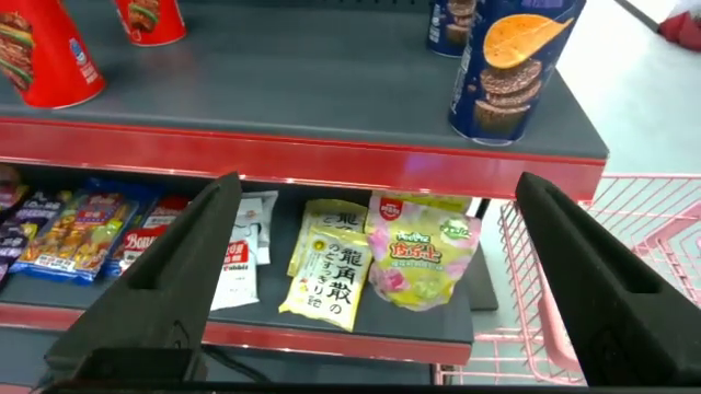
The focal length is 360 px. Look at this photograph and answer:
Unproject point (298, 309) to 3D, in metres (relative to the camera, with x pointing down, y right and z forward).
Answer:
(0.189, -0.082, 0.615)

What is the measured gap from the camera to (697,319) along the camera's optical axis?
72mm

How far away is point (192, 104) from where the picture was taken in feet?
1.07

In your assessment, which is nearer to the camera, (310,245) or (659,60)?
(310,245)

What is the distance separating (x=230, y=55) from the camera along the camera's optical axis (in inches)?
15.84

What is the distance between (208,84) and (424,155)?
8.77 inches

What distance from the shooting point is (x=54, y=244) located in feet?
2.23

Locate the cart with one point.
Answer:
[642,203]

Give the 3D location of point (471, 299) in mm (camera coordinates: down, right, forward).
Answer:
(322, 399, 1143)

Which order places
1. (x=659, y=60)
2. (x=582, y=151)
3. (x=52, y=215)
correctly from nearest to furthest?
(x=582, y=151), (x=52, y=215), (x=659, y=60)

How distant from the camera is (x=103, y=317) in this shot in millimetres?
71

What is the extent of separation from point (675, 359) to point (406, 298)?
1.868 feet

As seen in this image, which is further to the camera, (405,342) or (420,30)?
(405,342)

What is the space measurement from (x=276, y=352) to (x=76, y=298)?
49.2cm

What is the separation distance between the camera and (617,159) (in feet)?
5.73

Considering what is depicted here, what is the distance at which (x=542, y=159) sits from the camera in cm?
29.3

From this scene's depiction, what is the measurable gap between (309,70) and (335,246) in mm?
386

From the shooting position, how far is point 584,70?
229.0cm
